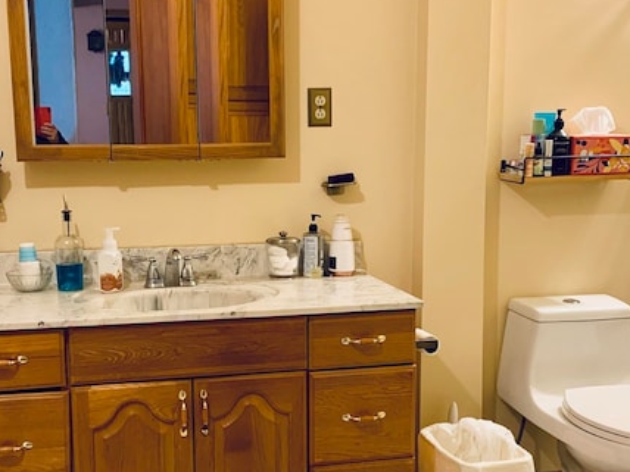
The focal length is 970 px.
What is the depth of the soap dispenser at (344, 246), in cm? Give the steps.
Edge pixels: (339, 216), (344, 276)
True span ≈ 18.9 cm
Apparent span = √((344 − 339)² + (276 − 216)²) = 60 px
Depth = focal length × true span ÷ apparent span = 970 × 18.9 ÷ 60 = 305.6 cm
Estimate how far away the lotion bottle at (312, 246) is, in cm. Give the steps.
Edge pixels: (312, 214), (312, 278)
True span ≈ 20.0 cm
Apparent span = 278 − 214 = 64 px
Depth = focal length × true span ÷ apparent span = 970 × 20.0 ÷ 64 = 303.1 cm
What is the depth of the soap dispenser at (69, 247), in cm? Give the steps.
Edge pixels: (65, 202), (65, 293)
True span ≈ 26.6 cm
Apparent span = 293 − 202 = 91 px
Depth = focal length × true span ÷ apparent span = 970 × 26.6 ÷ 91 = 283.5 cm
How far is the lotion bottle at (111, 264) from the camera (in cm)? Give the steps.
Edge pixels: (107, 229), (111, 292)
True span ≈ 18.4 cm
Apparent span = √((111 − 107)² + (292 − 229)²) = 63 px
Depth = focal length × true span ÷ apparent span = 970 × 18.4 ÷ 63 = 283.3 cm
